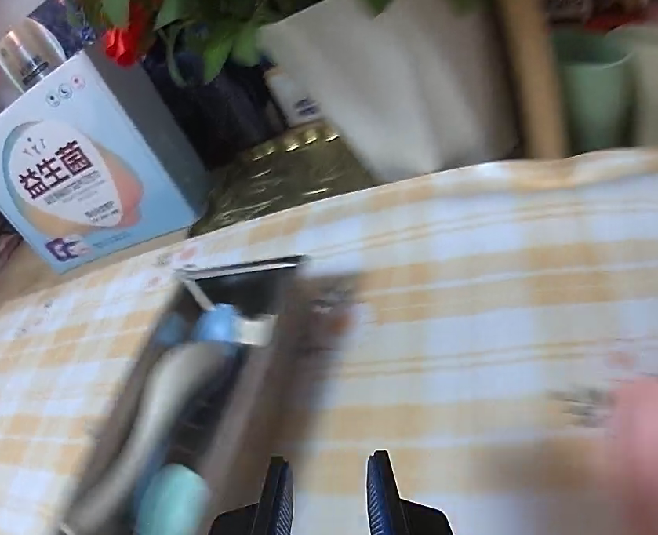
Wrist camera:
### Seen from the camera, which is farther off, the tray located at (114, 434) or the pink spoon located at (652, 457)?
The tray is deeper.

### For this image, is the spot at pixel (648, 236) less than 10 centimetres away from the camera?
No.

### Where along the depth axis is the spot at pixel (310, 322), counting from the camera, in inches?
11 inches.

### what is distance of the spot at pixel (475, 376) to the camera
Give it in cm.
I'd estimate 23 centimetres.

